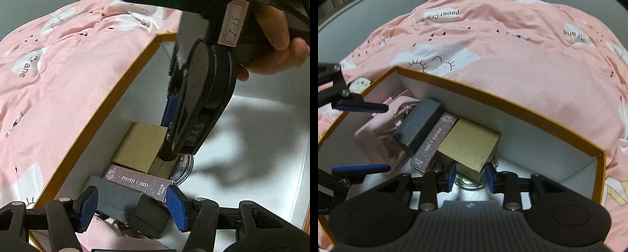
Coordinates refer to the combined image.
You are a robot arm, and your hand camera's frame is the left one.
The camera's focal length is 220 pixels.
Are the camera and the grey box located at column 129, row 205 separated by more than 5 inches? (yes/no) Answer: yes
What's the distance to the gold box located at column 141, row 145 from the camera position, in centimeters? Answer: It's 26.3 centimeters away.
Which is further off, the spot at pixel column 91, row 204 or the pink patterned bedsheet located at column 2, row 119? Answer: My answer is the pink patterned bedsheet located at column 2, row 119.
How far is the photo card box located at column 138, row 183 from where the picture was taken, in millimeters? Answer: Roughly 230 millimeters.
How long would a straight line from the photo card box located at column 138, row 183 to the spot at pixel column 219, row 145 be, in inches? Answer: It comes to 4.9 inches.
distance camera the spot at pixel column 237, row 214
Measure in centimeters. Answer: That's 9.0 centimeters.
